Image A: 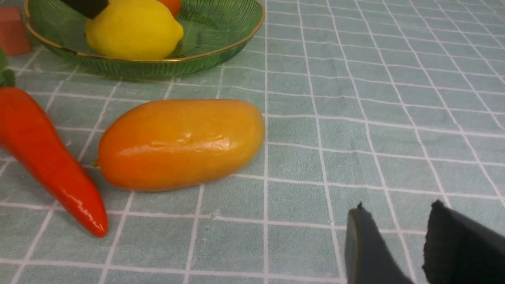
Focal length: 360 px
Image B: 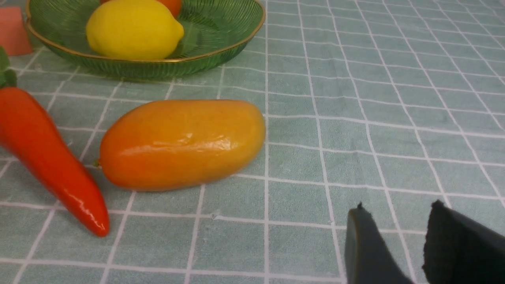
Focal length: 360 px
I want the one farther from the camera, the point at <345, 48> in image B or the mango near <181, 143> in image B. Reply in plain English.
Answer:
I'd go with the point at <345, 48> in image B.
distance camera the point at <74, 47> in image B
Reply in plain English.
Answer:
38.3 cm, roughly.
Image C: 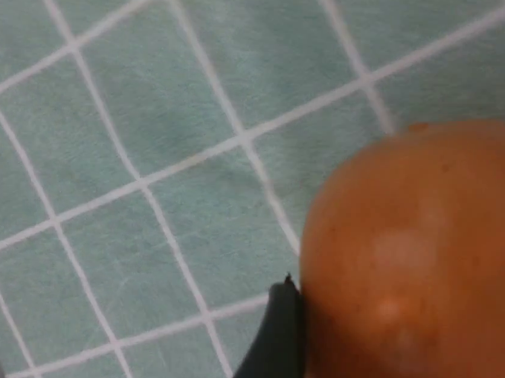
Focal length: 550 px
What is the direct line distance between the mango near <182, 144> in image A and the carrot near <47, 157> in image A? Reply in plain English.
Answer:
Roughly 9.0 cm in a straight line.
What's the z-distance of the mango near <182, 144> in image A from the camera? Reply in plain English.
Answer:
I'd estimate 23.4 cm.
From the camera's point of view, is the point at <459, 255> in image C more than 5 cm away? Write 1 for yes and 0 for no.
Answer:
1
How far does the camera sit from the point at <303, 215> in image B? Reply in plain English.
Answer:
I'd say 25.8 cm.
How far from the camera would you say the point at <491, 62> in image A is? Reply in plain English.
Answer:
I'd say 45.8 cm.
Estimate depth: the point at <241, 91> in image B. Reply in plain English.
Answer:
That's 36.4 cm.
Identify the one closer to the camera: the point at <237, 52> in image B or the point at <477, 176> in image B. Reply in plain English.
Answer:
Closer: the point at <477, 176> in image B
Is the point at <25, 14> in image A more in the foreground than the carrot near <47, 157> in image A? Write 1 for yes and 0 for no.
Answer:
0
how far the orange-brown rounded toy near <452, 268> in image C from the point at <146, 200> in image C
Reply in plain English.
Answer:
About 11.4 cm, straight-line.
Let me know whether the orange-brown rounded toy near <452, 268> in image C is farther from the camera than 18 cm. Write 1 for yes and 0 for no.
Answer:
0
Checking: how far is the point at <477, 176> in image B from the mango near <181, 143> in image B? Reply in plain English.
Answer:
Best guess: 24.7 cm.
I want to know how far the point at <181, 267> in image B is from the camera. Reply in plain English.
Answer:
The depth is 22.1 cm.
